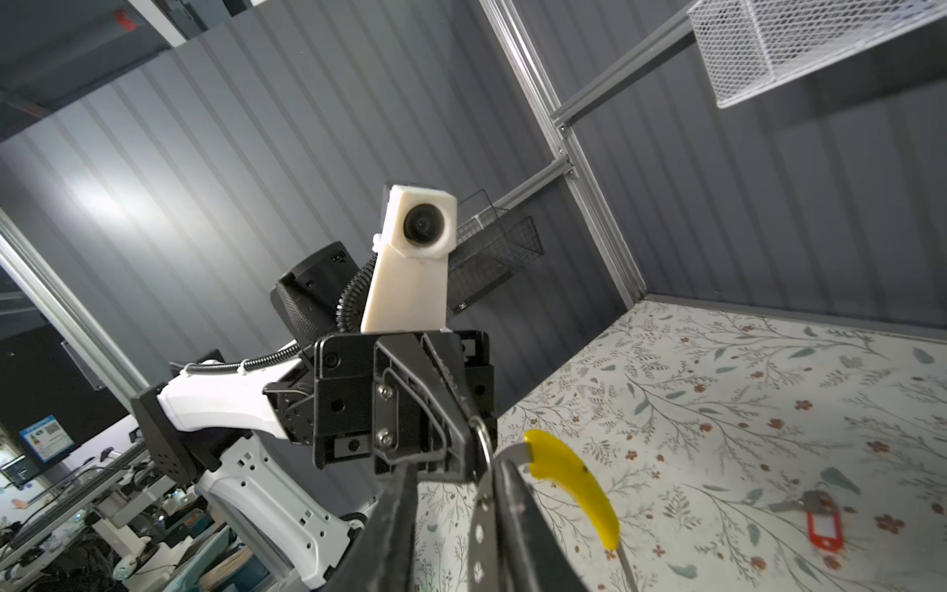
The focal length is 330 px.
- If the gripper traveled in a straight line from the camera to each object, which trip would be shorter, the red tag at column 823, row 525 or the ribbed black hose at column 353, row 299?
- the ribbed black hose
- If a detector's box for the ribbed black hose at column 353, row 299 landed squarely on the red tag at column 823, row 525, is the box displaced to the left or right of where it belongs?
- right
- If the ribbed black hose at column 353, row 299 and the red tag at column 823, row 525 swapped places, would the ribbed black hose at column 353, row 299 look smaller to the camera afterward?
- yes
